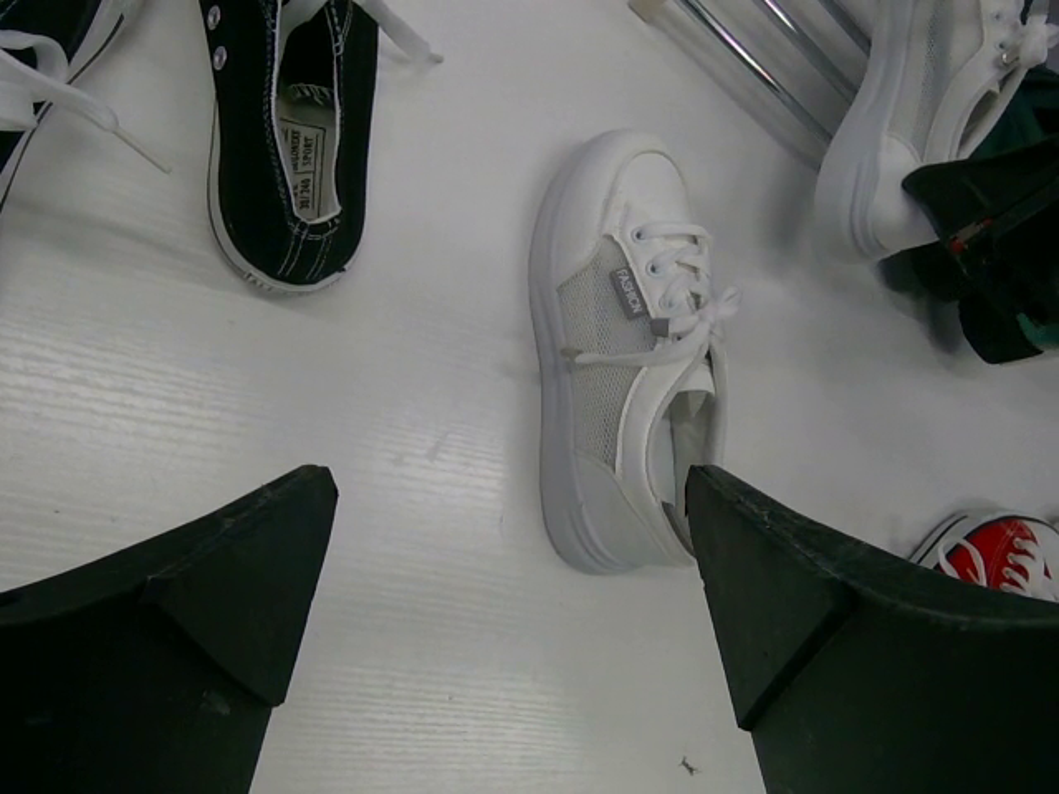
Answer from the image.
**I need the length of the white sneaker at [626, 313].**
22.8 centimeters

**Identify the one closer to the camera: the insole label at [303, 139] or the red sneaker at [1005, 553].**
the insole label

**would the white sneaker at [626, 313] be more than 20 centimeters across
True or false?**
false

**Which is nearer in depth, the white sneaker at [626, 313] or the black sneaker at [292, 62]?**
the black sneaker

